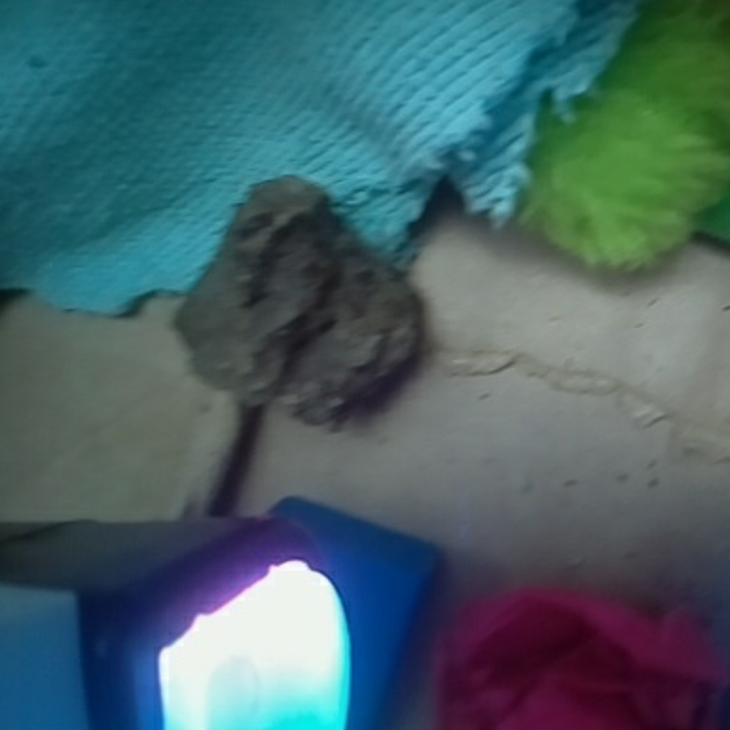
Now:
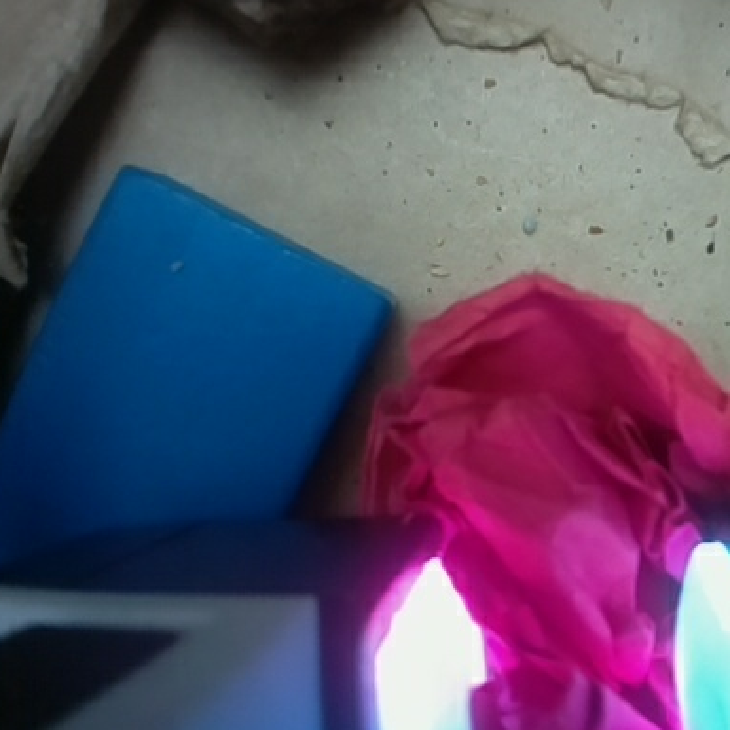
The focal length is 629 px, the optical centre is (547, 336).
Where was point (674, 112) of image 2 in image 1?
[613, 395]
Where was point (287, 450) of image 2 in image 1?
[385, 672]
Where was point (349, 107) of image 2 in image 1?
[395, 428]
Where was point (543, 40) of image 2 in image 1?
[515, 362]
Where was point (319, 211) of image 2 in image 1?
[385, 499]
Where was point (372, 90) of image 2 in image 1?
[408, 415]
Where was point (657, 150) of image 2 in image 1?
[605, 421]
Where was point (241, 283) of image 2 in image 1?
[345, 577]
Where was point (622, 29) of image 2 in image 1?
[569, 342]
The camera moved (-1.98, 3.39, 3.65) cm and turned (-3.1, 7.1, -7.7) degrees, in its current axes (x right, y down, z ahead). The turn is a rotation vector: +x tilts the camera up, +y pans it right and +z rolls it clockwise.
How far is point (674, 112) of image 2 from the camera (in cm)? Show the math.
Same point in image 1: (613, 395)
Lens distortion: small
Without the rotation = (613, 395) rotated by (3.1, -7.1, 7.7) degrees = (529, 364)
Parallax in y = 364 − 112 = 252 px
Pixels from centre = 364 − 336 = 28 px
Depth = (focal length × move down − pixels from centre × move ahead) / parallax = (629 × 3.39 − 28 × 3.65) / 252 = (2132.31 − 102.2) / 252 = 2030.11 / 252 = 8.1 cm
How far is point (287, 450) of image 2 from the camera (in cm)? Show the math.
Same point in image 1: (385, 672)
Lens distortion: too large to triangulate
Depth ≈ 6.4 cm
